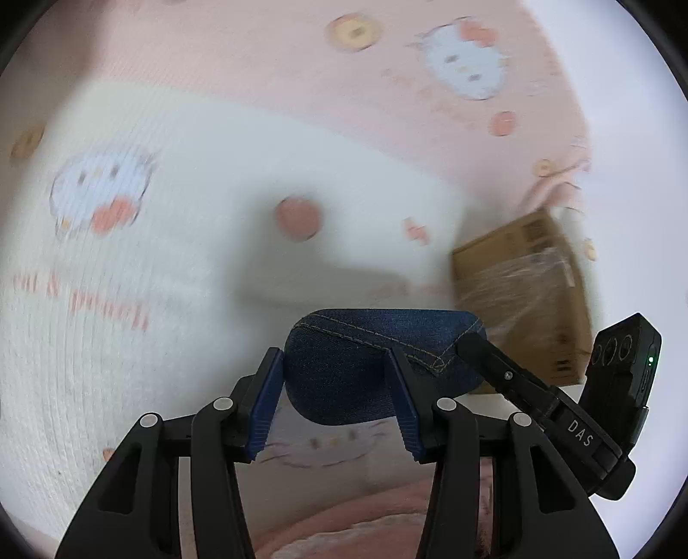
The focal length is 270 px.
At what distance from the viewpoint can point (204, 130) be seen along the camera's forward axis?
244mm

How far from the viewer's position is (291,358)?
0.12 metres

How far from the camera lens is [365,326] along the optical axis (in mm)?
135

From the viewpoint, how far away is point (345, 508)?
0.20m

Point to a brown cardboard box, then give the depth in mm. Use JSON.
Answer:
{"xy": [528, 297], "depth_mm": 296}

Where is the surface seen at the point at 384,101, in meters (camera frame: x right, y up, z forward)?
(0.072, 0.299, 0.342)

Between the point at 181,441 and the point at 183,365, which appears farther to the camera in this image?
the point at 183,365

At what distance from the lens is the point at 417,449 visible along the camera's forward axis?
6.7 cm

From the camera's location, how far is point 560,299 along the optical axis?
252 millimetres

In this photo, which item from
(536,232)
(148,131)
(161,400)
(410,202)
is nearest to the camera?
(161,400)

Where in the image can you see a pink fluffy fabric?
(370,523)

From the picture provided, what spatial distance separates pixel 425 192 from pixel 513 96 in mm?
299

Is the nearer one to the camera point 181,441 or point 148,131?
point 181,441

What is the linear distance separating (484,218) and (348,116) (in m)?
0.41

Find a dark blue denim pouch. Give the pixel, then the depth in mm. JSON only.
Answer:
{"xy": [378, 343], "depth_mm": 133}

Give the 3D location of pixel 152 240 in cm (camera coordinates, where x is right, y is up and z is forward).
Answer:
(-17.2, 4.4, 19.6)

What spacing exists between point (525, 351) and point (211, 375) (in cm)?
37.7

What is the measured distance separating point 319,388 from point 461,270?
14.40 inches

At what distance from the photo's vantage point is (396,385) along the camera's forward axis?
9.9 cm

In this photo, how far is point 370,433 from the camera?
26.6cm
